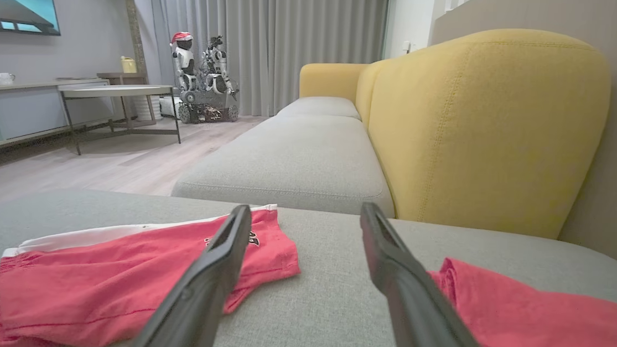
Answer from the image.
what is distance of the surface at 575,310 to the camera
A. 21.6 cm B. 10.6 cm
A

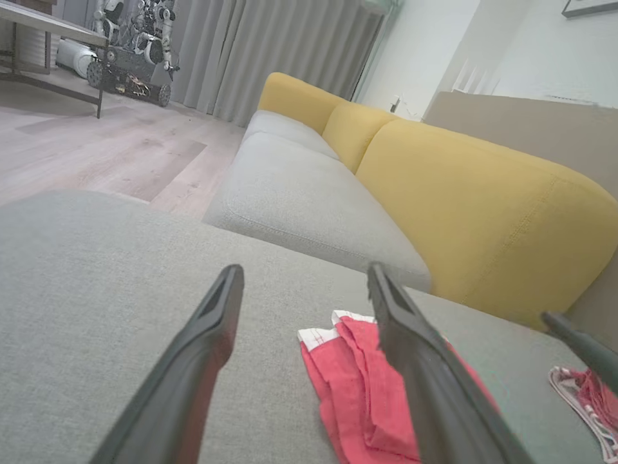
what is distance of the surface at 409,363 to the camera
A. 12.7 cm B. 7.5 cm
B

